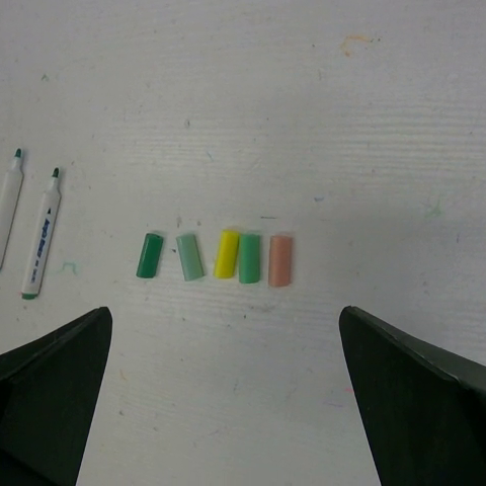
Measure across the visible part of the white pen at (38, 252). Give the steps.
Physical span: about 11.0 cm
Endpoints: (28, 298), (57, 168)
Apparent span = sqrt((57 - 28)^2 + (298 - 168)^2) = 133 px
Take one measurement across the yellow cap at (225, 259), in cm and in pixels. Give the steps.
Physical span: about 3.0 cm
Endpoints: (223, 277), (230, 230)
Apparent span = sqrt((230 - 223)^2 + (277 - 230)^2) = 48 px
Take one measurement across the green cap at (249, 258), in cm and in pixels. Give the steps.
Physical span: about 3.0 cm
Endpoints: (249, 234), (249, 282)
Apparent span = 282 - 234 = 48 px
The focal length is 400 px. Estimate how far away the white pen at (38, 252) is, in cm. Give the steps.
Depth = focal length * physical span / apparent span = 400 * 11.0 / 133 = 33.1 cm
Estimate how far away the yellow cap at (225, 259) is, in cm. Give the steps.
Depth = focal length * physical span / apparent span = 400 * 3.0 / 48 = 25.0 cm
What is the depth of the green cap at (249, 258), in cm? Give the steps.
Depth = focal length * physical span / apparent span = 400 * 3.0 / 48 = 25.0 cm
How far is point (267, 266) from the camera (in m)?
0.25
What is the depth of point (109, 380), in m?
0.31
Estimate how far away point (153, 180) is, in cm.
27.6
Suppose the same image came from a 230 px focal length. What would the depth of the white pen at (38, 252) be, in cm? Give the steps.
Depth = focal length * physical span / apparent span = 230 * 11.0 / 133 = 19.0 cm
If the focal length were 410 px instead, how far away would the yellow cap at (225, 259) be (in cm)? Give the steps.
Depth = focal length * physical span / apparent span = 410 * 3.0 / 48 = 25.6 cm
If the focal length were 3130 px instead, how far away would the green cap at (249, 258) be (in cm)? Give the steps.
Depth = focal length * physical span / apparent span = 3130 * 3.0 / 48 = 195.6 cm
